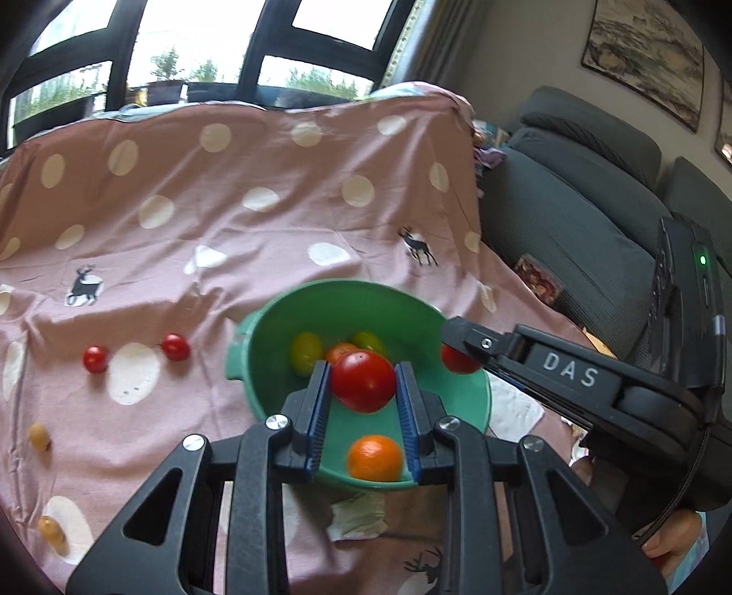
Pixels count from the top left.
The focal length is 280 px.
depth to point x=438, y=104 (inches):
21.5
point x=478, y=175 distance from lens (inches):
27.8
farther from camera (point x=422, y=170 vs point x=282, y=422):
point x=422, y=170
